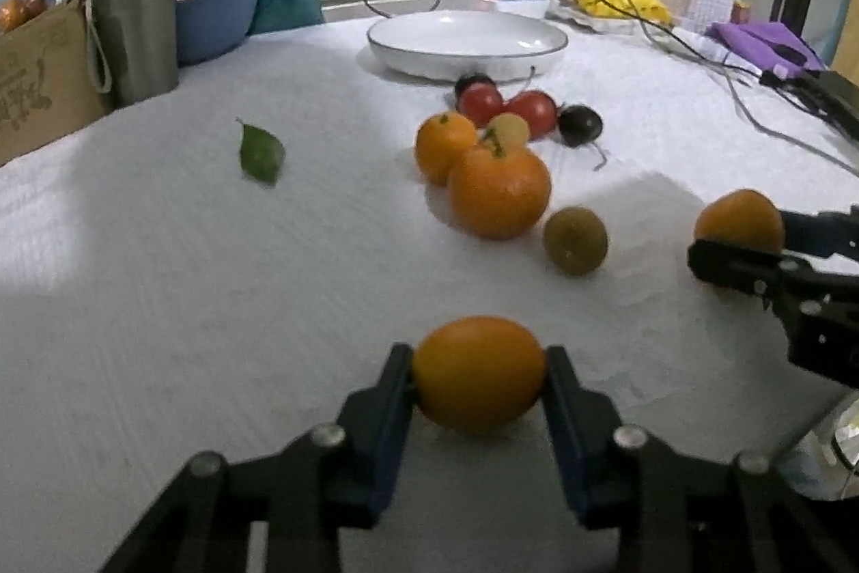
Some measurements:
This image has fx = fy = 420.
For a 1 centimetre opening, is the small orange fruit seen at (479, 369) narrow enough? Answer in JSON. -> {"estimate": false}
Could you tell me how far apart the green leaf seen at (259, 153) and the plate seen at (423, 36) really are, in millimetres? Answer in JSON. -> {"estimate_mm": 226}
